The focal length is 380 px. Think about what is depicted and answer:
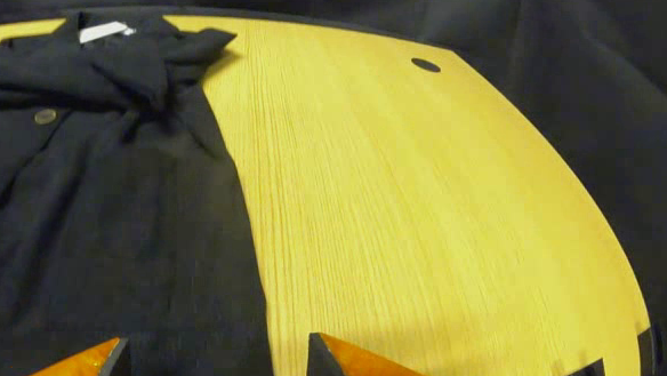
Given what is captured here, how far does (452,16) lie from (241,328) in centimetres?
106.8

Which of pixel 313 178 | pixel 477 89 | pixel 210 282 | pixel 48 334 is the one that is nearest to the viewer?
pixel 48 334

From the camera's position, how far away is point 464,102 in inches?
20.72

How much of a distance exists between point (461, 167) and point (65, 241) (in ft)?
1.152

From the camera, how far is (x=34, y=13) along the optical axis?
0.648 meters

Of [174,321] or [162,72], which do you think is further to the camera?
[162,72]

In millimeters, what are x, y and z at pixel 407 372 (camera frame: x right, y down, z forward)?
(31, 70, 117)

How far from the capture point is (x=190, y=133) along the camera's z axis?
302 mm

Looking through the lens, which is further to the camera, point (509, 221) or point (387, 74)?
point (387, 74)

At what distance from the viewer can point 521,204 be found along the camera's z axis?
1.155 ft

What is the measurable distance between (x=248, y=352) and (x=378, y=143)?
0.826 ft

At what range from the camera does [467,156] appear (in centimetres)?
39.3

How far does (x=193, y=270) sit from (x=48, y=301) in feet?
0.286

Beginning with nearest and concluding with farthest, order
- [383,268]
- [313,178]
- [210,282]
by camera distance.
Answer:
[210,282]
[383,268]
[313,178]

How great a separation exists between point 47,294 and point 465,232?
0.970ft

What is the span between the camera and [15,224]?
17.5 cm

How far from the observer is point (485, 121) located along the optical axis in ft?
1.604

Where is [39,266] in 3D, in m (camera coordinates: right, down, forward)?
(-0.165, 0.051, 0.162)

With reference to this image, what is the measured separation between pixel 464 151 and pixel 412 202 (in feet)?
0.464

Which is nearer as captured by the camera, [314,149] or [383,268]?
[383,268]

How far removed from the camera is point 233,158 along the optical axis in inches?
11.46

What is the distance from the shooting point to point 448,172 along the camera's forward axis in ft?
1.163

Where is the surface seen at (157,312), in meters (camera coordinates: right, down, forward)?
(-0.088, 0.074, 0.170)
